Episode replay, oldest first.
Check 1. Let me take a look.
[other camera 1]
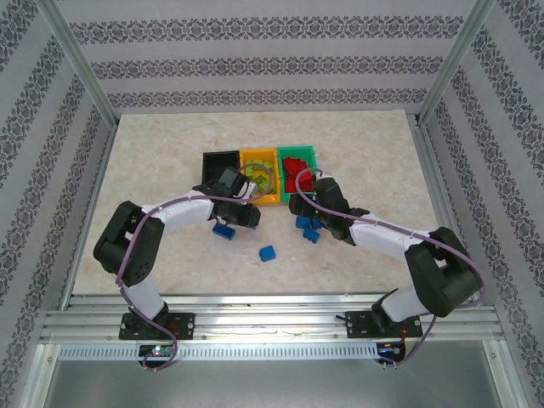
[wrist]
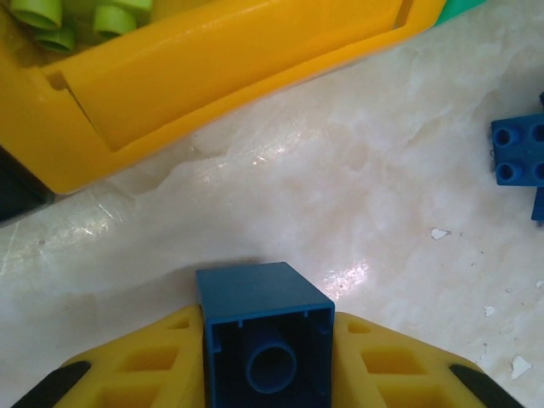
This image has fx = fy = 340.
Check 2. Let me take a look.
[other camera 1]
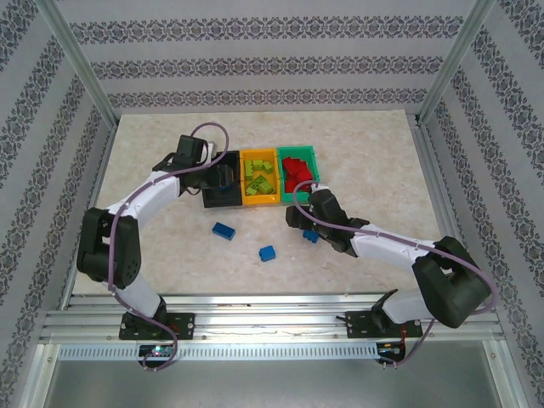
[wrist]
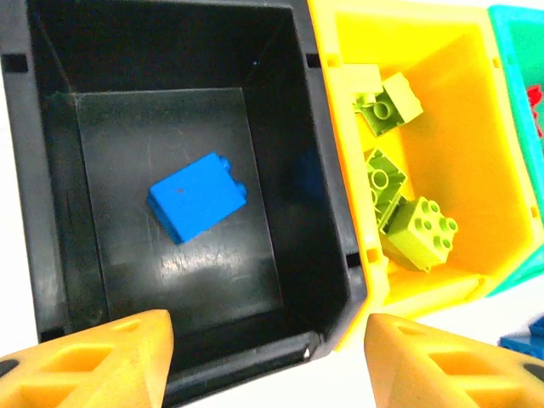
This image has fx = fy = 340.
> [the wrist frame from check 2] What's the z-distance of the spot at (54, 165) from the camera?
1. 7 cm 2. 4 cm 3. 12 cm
3
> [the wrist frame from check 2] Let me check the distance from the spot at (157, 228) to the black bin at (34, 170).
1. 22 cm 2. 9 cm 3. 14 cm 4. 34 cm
2
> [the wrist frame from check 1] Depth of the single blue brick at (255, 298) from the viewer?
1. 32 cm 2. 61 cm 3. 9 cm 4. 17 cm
3
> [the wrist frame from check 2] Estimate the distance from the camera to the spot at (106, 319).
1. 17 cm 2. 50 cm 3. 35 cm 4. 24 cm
1
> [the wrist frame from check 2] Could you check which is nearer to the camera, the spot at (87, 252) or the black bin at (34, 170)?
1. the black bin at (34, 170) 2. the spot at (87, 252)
1
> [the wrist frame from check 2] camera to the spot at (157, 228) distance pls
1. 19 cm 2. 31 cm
1
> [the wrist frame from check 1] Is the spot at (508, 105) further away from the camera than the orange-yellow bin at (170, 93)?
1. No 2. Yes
2
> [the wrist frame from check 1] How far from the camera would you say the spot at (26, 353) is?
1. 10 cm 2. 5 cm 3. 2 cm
1
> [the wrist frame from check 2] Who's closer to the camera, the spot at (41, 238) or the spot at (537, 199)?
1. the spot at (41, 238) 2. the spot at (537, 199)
1
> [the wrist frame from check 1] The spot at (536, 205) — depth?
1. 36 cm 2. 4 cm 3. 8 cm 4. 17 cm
4
